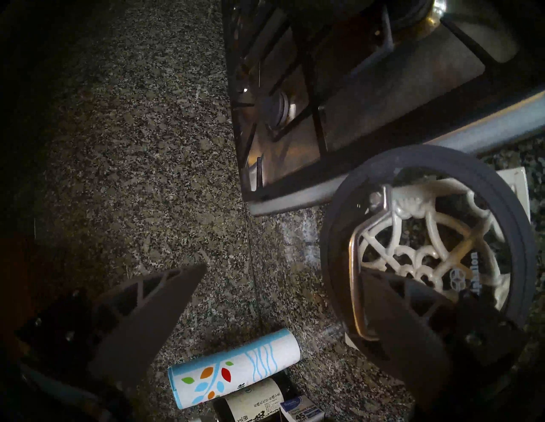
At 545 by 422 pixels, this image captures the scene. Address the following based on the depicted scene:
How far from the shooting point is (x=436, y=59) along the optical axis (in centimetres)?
13.3

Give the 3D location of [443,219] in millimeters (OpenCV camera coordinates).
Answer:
(125, 6, 136)

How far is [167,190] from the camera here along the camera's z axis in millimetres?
412

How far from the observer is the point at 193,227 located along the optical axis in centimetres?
42.6

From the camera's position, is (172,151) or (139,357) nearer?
(139,357)

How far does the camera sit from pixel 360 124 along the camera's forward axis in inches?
7.21

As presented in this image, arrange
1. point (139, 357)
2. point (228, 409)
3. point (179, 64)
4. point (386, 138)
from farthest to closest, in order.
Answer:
point (179, 64) → point (228, 409) → point (386, 138) → point (139, 357)

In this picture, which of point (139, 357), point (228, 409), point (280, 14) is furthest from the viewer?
point (228, 409)

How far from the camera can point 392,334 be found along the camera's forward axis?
68 millimetres

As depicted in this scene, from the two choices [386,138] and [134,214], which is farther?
[134,214]

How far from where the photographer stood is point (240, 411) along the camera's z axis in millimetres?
305

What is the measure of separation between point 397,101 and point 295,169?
0.448ft

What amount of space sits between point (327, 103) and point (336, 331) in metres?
0.283

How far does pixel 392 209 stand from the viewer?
0.169 m

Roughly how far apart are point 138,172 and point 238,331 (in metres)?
0.395

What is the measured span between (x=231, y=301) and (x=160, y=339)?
15.63 inches

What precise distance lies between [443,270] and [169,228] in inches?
16.78

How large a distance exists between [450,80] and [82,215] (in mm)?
536

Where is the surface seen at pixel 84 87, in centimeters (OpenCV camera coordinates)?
(-40.1, -26.7, 34.3)

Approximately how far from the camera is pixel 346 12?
171 mm

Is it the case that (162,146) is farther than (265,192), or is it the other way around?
(162,146)

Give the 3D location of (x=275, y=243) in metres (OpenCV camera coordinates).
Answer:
(0.007, 0.059, 0.383)

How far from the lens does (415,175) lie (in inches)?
5.78
